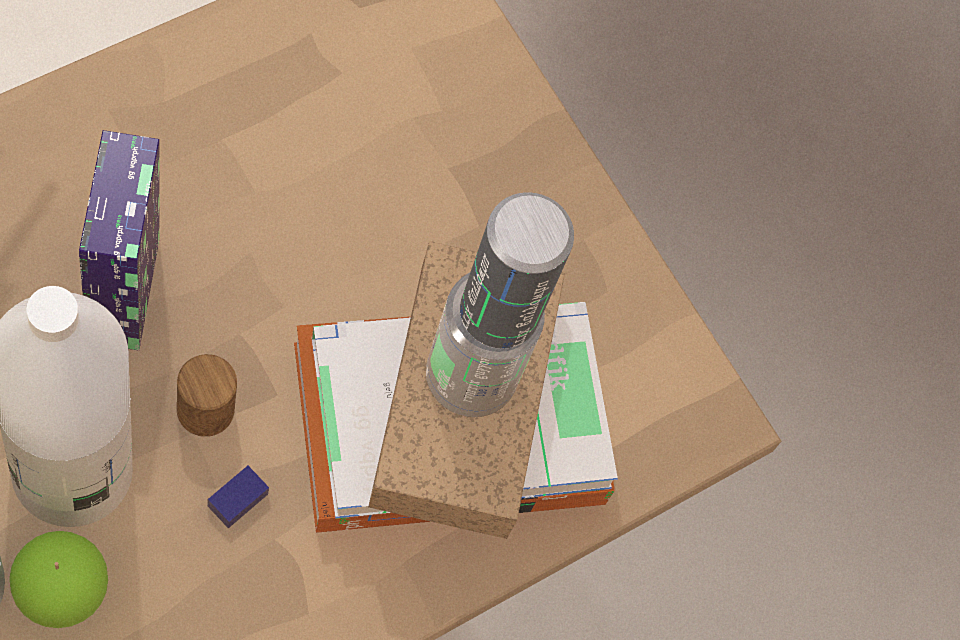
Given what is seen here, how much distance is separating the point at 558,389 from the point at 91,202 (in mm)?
368

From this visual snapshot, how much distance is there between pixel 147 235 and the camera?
1.492m

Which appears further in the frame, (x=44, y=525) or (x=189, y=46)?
(x=189, y=46)

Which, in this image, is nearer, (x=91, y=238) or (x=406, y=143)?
(x=91, y=238)

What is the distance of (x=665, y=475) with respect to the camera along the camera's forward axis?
161.2 centimetres

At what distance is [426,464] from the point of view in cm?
147.4

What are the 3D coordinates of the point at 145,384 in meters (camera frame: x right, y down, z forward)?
(-0.250, 0.048, 1.581)

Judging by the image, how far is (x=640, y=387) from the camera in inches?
64.40

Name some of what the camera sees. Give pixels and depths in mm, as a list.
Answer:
- can [516,269]: 1261 mm
- cylinder [206,395]: 1519 mm

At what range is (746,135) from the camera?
2554 mm

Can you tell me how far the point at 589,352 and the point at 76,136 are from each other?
0.436m

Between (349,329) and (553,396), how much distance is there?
158 mm

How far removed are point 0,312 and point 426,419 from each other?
0.345m

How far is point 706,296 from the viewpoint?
2466mm

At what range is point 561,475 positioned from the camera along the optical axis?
5.041 ft

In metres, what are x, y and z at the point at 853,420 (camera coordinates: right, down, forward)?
(0.429, 0.116, 2.433)

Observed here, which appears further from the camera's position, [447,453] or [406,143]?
[406,143]

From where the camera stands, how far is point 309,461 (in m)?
1.575
